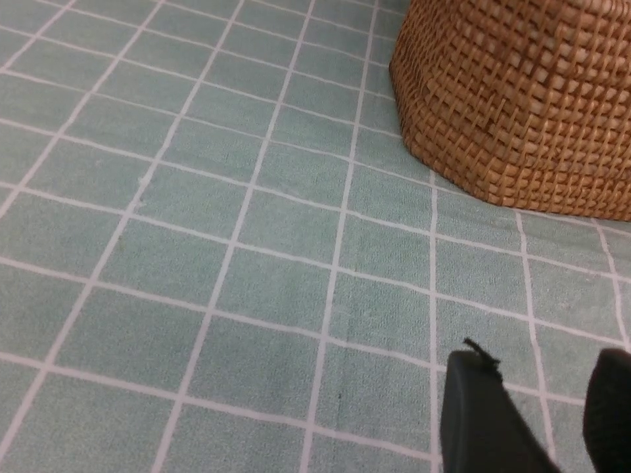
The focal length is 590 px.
Estimate the camera's range to the open wicker basket near (562, 106). Tell me briefly.
Roughly 28.5 centimetres.

The point at (395, 207) and the point at (100, 413): which one is nearer to the camera? Tell me briefly.
The point at (100, 413) is nearer the lens.

The open wicker basket near (562, 106) and the point at (430, 22): distance? Tell me briefly.
About 8.9 centimetres.

Please give distance of the point at (503, 202) from the point at (148, 182). Tell me briefly.
Somewhere around 18.7 centimetres.

Work out how far the point at (618, 126) is from the camera's viewpoint. Tell me briefly.
Approximately 29.5 centimetres.

is the camera less than 20 centimetres away from the point at (503, 202)
Yes or no?
No

Depth reading at the point at (523, 86)? Tell me briefly.
Looks like 28.3 centimetres.

